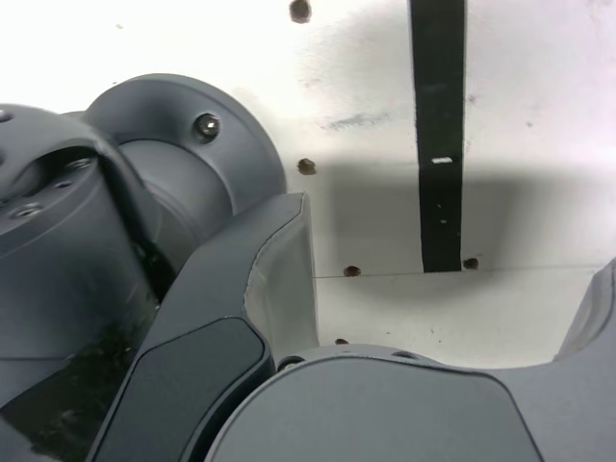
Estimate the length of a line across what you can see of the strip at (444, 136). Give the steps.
Physical size ≈ 2.0 cm
Endpoints: (417, 136), (463, 136)
Size in pixels = 463 - 417 = 46 px
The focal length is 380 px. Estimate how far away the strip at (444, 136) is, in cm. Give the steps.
Distance from the camera = focal length * physical size / size in pixels = 380 * 2.0 / 46 = 16.5 cm
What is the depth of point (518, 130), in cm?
15.8
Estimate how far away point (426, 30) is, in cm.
14.1
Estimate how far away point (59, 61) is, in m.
0.17
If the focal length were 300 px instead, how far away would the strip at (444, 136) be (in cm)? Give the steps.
Distance from the camera = focal length * physical size / size in pixels = 300 * 2.0 / 46 = 13.0 cm
